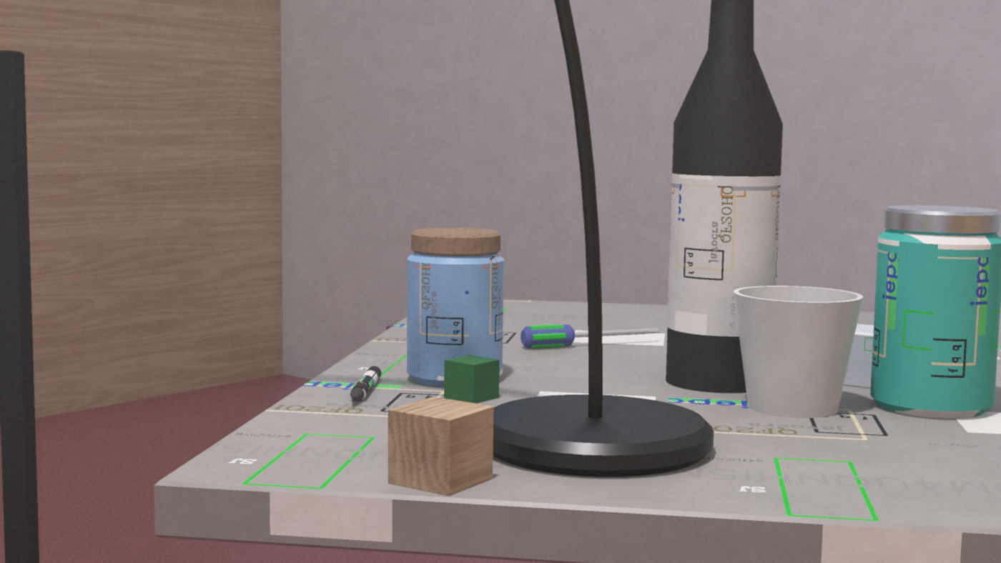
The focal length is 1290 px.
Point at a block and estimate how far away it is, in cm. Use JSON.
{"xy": [440, 445], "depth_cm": 64.0}
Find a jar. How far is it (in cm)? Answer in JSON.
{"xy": [453, 299], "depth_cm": 88.7}
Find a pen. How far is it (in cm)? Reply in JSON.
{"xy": [365, 384], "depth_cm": 86.4}
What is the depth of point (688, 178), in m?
0.89
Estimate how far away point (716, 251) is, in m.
0.89
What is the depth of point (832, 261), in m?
3.22
